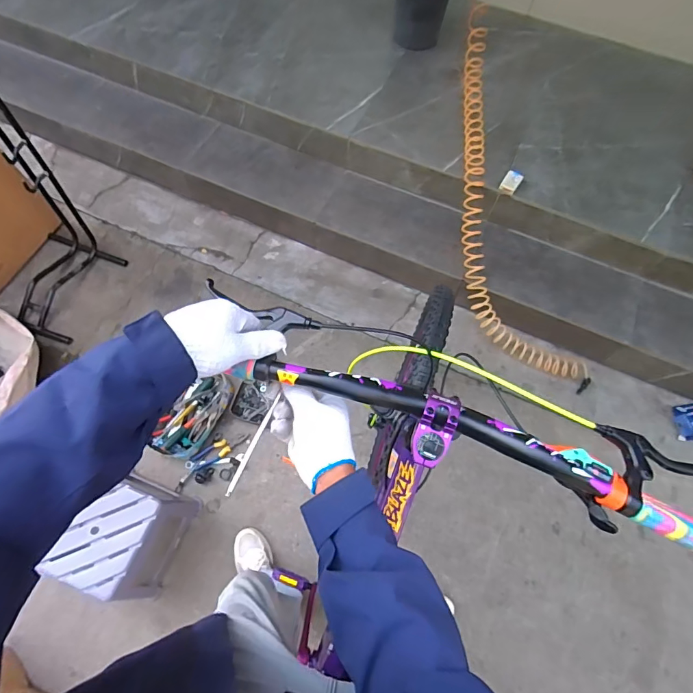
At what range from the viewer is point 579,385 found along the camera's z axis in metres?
1.483

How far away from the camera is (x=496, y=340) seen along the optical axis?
1.530 metres

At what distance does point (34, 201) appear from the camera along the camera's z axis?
1508mm

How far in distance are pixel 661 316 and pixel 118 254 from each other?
6.368ft

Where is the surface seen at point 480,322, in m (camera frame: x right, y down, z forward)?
(0.475, -0.086, 1.514)

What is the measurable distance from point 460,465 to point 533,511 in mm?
261

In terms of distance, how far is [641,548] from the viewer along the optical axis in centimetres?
124.4

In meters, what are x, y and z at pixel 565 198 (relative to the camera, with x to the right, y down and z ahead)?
(0.765, -0.517, 1.485)

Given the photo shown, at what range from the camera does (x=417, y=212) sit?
160.0 centimetres

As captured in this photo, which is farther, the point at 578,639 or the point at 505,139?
the point at 505,139

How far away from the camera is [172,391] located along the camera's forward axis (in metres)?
0.391

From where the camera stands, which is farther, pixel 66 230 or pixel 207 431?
pixel 66 230

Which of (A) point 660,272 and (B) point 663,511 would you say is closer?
(B) point 663,511

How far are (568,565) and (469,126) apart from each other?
4.881ft

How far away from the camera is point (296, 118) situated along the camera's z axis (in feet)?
5.229

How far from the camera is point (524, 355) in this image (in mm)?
1526

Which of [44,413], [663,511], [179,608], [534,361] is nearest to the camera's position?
[44,413]

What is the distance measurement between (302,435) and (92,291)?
1427 mm

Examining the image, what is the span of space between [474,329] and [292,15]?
1.462 meters

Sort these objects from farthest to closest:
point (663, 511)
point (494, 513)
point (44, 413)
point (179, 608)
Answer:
1. point (494, 513)
2. point (179, 608)
3. point (663, 511)
4. point (44, 413)

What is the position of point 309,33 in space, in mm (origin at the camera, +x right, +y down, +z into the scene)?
(-152, -1270, 1731)

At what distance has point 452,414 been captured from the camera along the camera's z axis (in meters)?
0.489

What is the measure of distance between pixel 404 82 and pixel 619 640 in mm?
1979
